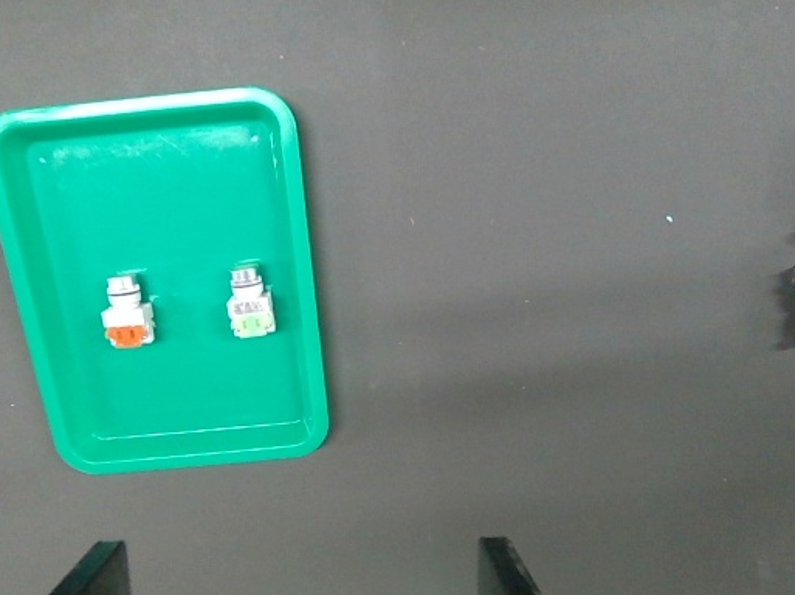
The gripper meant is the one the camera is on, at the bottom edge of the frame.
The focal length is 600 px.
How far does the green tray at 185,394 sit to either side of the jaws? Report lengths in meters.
Close to 0.146 meters to the left.

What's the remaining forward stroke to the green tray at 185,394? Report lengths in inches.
16.7 inches.

